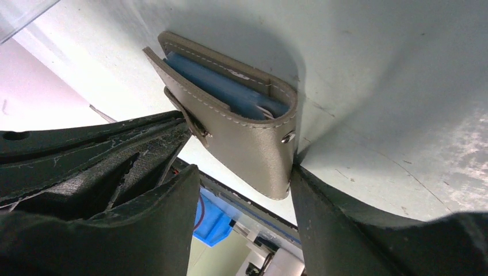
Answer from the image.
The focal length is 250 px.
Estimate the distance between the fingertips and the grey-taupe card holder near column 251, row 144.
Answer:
52 mm.
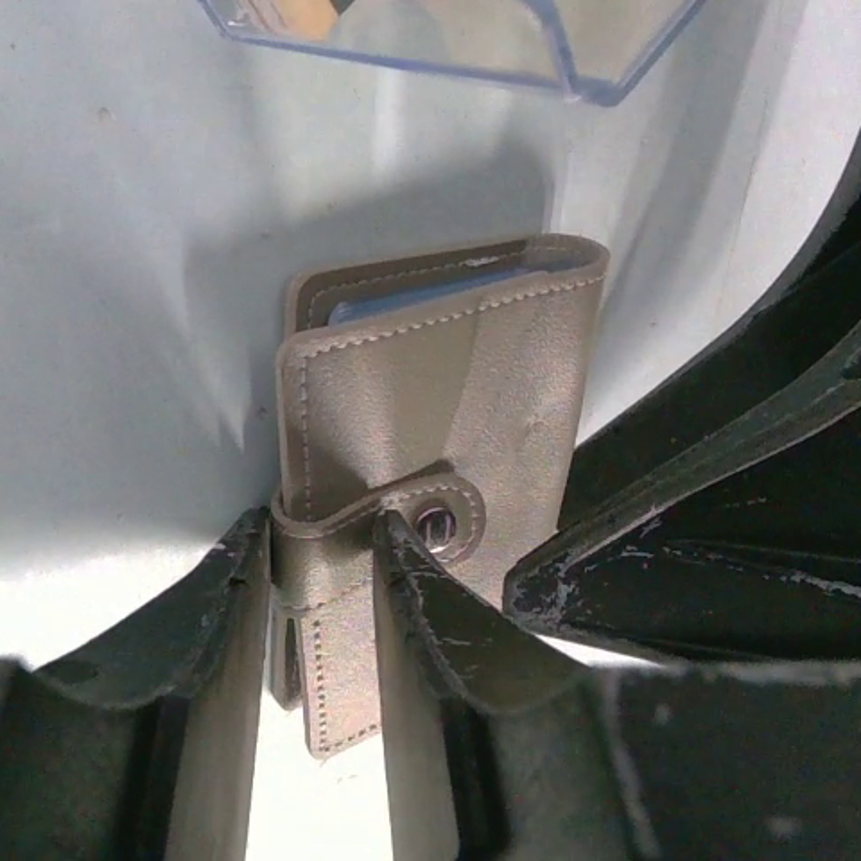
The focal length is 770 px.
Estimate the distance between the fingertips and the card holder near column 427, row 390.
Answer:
34 mm.
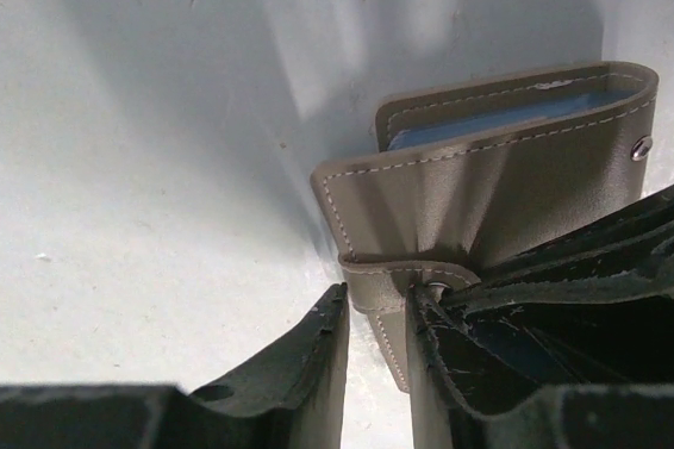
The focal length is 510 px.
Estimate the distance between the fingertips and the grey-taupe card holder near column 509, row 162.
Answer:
54 mm.
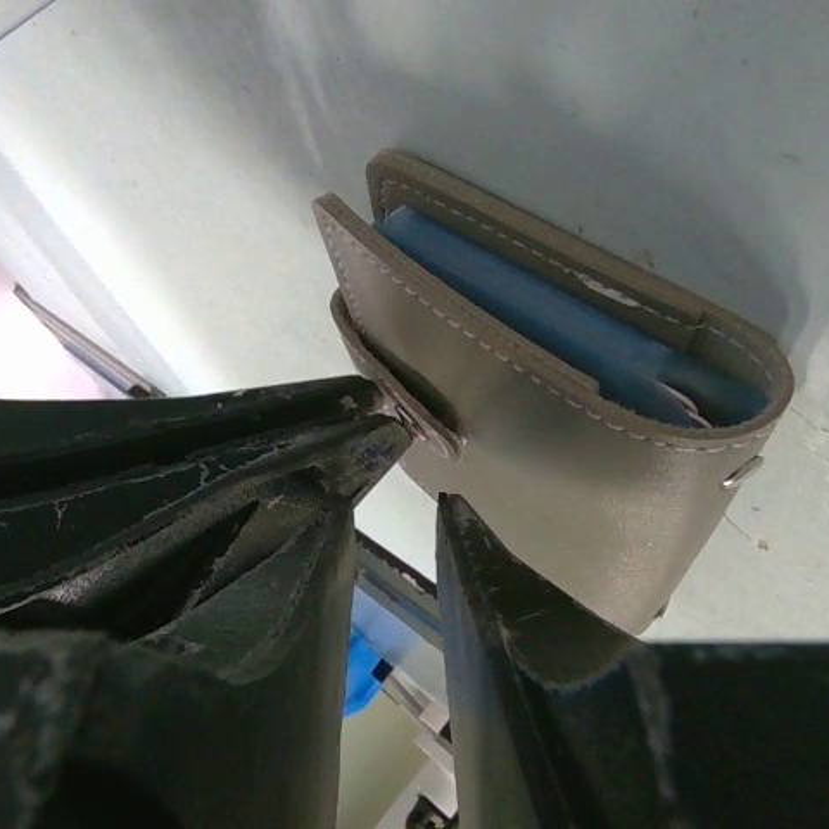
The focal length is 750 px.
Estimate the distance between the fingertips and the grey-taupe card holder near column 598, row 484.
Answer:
51 mm.
